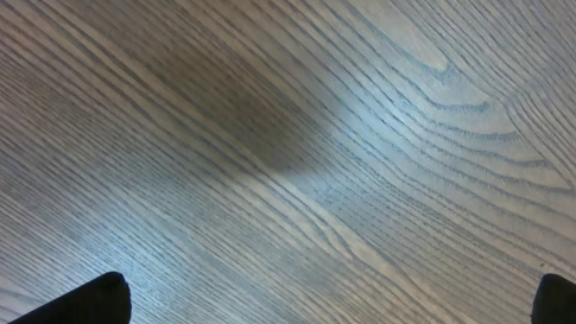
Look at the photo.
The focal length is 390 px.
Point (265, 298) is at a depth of 10.5 in.
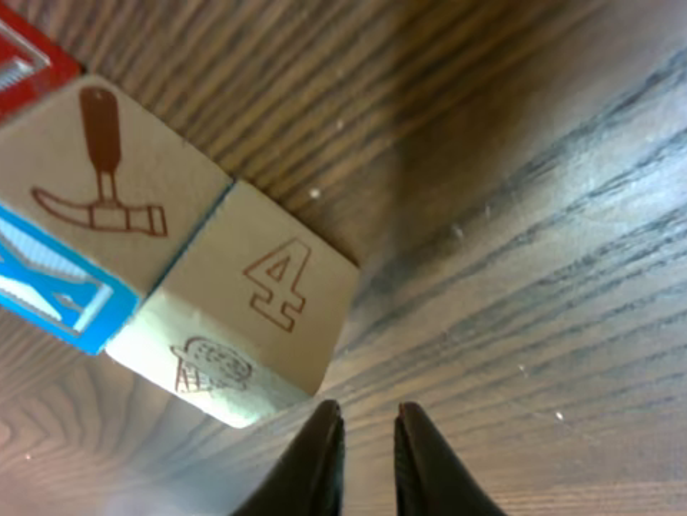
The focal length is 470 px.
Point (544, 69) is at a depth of 2.4 in.
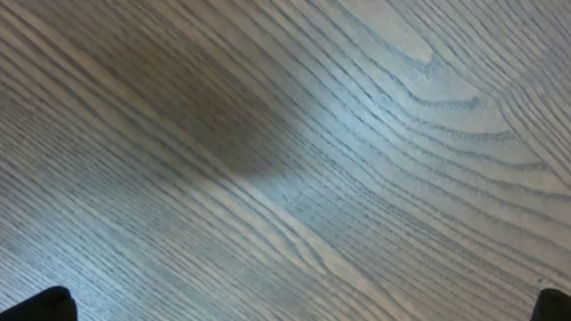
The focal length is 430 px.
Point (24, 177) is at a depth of 9.1 in.
